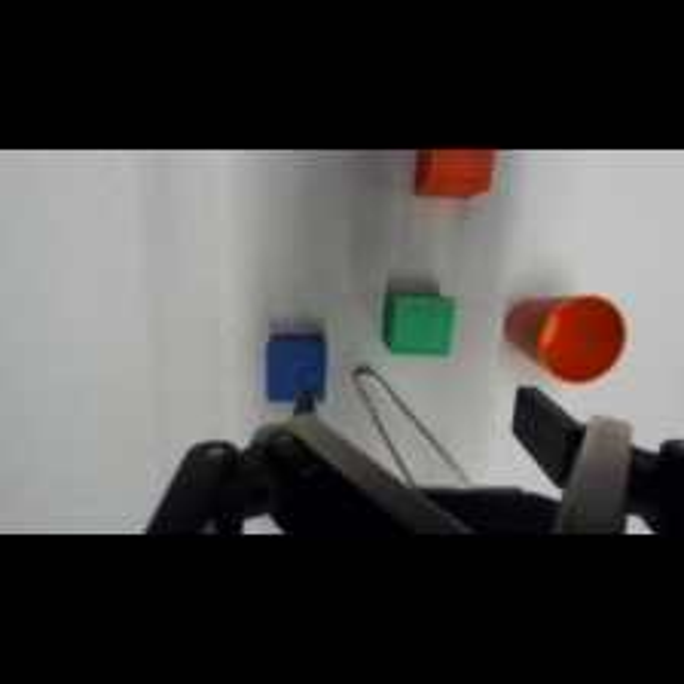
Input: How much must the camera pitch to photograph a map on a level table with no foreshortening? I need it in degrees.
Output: Approx. 12°.
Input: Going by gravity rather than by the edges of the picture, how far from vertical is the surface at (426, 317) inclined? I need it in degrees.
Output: Approx. 86°.
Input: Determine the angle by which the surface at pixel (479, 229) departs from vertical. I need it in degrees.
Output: Approx. 90°.
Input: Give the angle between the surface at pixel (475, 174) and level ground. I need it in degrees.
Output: Approx. 4°.
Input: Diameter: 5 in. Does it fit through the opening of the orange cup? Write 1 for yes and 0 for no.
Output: 0
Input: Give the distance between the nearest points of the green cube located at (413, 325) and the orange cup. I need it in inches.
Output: Approx. 3 in.
